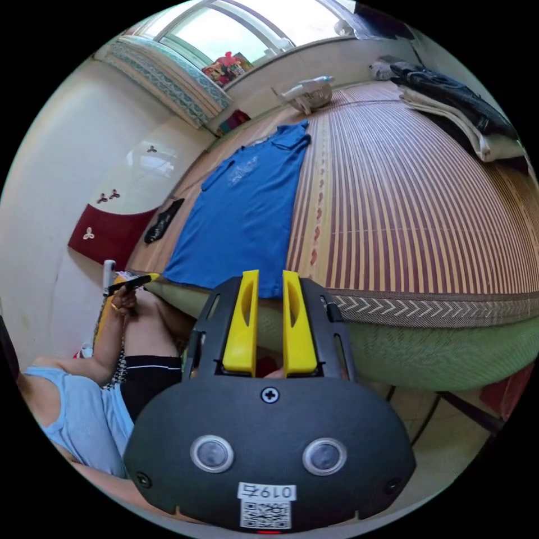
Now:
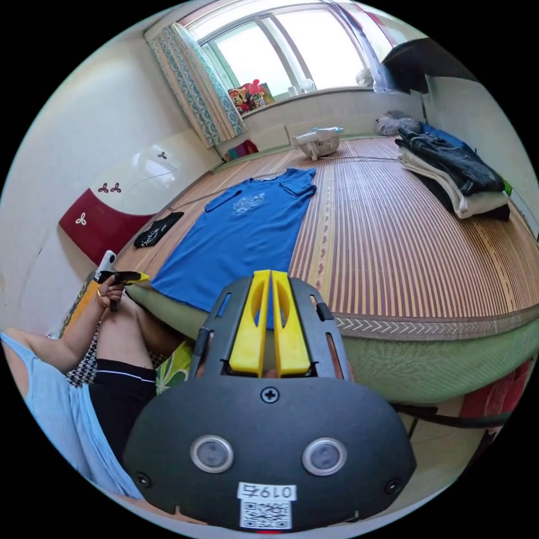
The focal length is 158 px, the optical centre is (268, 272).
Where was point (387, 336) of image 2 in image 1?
[403, 321]
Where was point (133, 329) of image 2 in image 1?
[155, 323]
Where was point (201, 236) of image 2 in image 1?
[199, 219]
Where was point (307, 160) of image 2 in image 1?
[301, 116]
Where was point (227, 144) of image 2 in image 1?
[216, 119]
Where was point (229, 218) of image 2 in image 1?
[225, 190]
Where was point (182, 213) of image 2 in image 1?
[183, 199]
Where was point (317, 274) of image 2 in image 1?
[313, 240]
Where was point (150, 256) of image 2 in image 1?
[158, 250]
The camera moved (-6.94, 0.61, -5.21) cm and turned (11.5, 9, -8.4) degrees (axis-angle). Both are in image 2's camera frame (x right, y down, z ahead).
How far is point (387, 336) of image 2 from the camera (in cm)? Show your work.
Match in image 1: (403, 321)
Lens distortion: too large to triangulate
Depth ≈ 20.6 cm
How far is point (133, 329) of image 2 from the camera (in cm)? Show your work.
Match in image 1: (155, 323)
Lens distortion: too large to triangulate
Depth ≈ 57.3 cm
